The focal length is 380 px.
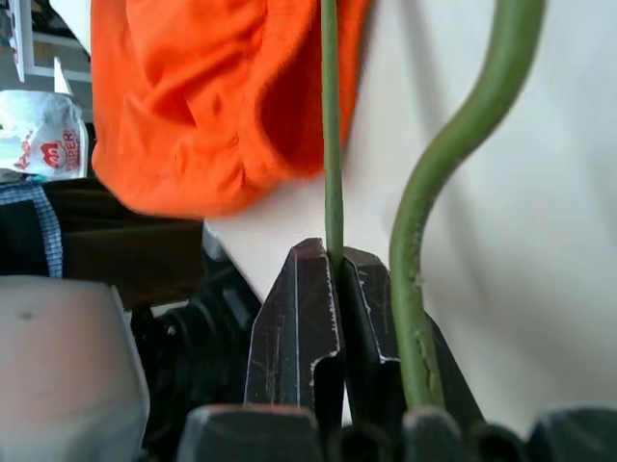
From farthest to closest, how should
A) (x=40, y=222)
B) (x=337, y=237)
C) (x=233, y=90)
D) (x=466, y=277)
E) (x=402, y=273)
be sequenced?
(x=40, y=222)
(x=233, y=90)
(x=466, y=277)
(x=337, y=237)
(x=402, y=273)

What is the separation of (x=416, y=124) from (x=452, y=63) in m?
0.021

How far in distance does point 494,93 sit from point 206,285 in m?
0.324

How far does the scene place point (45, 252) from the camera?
694 millimetres

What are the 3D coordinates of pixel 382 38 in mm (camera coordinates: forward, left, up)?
(129, -27, 66)

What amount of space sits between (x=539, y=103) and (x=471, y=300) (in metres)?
0.061

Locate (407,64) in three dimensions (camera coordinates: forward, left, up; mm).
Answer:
(123, -34, 55)

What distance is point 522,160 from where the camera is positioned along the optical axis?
0.105 meters

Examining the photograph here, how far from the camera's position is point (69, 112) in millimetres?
1196

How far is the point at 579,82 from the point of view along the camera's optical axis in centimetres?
9.4

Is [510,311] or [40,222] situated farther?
[40,222]

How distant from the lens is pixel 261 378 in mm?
59

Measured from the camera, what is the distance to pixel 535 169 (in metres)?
0.103

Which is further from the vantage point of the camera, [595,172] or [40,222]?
[40,222]

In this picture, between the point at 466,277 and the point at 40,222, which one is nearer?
the point at 466,277

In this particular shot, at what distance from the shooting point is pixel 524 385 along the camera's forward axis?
0.370 feet

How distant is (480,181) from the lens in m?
0.113

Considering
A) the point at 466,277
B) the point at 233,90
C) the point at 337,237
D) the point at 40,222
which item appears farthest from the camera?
the point at 40,222

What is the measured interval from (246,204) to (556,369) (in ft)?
0.462

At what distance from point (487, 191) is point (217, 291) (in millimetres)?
268

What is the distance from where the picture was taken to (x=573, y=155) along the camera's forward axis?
0.316 ft

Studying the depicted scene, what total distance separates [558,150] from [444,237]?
40mm

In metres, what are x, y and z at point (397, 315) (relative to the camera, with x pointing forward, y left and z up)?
(0.058, -0.014, -0.013)
